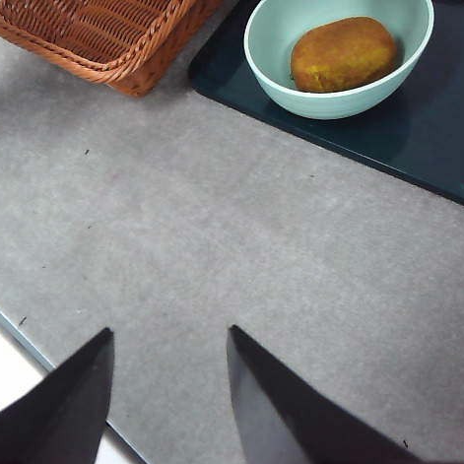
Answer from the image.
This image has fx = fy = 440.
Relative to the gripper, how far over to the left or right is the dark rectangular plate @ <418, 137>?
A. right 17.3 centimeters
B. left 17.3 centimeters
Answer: A
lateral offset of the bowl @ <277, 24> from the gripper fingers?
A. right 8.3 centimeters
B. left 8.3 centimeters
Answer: A
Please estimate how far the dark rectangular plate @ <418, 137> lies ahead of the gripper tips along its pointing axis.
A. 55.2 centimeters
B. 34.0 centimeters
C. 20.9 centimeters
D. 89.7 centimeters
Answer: C
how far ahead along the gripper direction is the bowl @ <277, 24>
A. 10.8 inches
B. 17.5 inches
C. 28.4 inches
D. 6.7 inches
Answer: A
